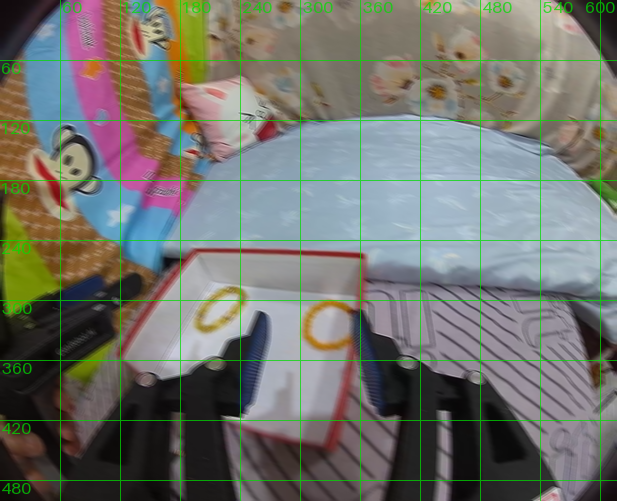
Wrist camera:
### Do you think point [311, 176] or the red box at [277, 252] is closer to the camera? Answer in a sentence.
I'd say the red box at [277, 252].

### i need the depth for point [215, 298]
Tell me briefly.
Around 12.2 inches.

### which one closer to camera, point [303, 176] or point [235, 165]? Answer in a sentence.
The closer one is point [303, 176].

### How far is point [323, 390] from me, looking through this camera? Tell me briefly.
7.9 inches or so.

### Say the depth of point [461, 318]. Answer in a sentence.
Point [461, 318] sits about 8.8 inches away.

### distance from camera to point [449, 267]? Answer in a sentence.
It's roughly 9.6 inches from the lens.

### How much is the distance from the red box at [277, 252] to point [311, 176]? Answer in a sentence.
They're about 10.9 inches apart.

